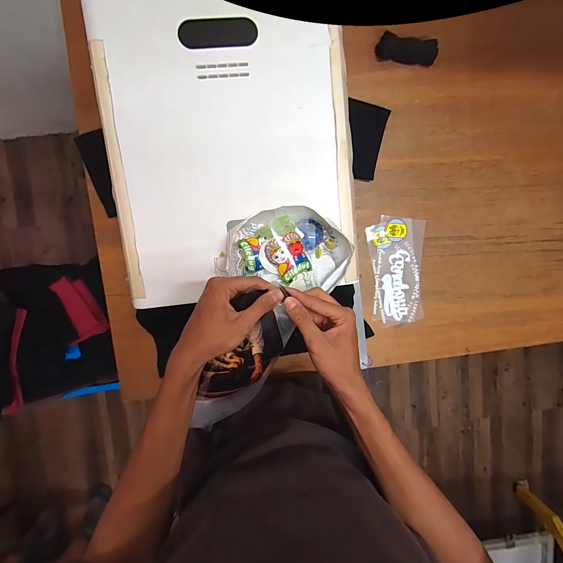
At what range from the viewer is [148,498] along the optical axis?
0.325m

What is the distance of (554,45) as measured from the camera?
698 mm

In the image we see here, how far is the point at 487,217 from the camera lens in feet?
2.339

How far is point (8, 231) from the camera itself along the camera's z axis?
4.391ft

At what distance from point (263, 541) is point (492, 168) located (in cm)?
84.0

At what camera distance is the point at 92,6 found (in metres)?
0.446

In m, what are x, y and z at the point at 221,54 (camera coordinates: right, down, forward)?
(-0.097, -0.363, 0.471)

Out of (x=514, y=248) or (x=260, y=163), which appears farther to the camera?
(x=514, y=248)

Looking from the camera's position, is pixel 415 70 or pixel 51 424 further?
pixel 51 424

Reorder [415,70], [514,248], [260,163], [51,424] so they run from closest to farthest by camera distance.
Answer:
[260,163] → [415,70] → [514,248] → [51,424]

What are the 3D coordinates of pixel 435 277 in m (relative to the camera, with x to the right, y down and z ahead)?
(0.374, -0.009, 0.717)

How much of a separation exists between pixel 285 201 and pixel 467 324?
1.876ft

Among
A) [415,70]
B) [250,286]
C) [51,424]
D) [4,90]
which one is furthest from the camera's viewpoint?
[51,424]

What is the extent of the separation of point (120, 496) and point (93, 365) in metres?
0.672

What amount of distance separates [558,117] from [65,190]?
5.881 ft

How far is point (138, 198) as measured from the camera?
482 millimetres

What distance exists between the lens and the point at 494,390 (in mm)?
1648

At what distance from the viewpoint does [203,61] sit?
470 millimetres

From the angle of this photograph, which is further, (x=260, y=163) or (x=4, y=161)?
(x=4, y=161)

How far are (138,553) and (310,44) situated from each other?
72.0 cm

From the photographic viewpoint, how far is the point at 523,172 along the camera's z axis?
0.711 metres

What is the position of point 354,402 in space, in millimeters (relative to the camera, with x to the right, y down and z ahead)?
(85, 141, 343)

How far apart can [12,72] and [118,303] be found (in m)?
1.341
